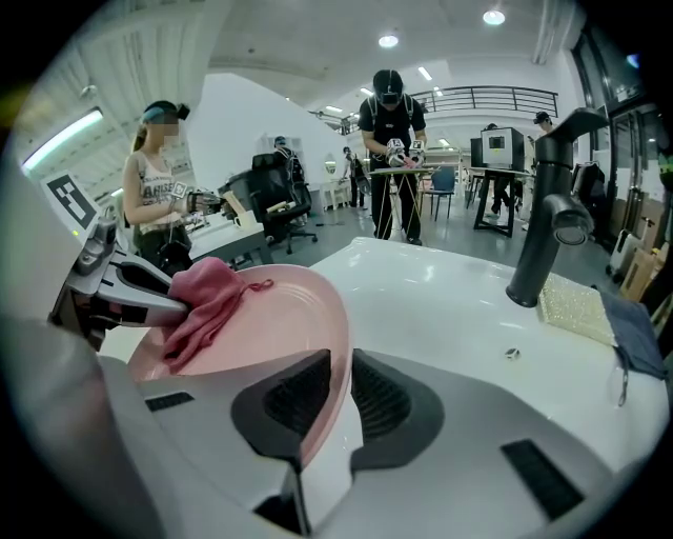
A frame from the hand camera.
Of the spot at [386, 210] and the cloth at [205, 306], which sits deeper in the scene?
the spot at [386, 210]

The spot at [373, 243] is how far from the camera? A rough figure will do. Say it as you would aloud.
thirty-two centimetres

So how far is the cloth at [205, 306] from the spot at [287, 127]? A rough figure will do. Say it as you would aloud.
three hundred ninety-six centimetres

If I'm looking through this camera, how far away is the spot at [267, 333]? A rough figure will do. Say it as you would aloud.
fifteen centimetres

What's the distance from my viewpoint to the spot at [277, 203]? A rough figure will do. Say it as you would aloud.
one hundred seventy-seven centimetres

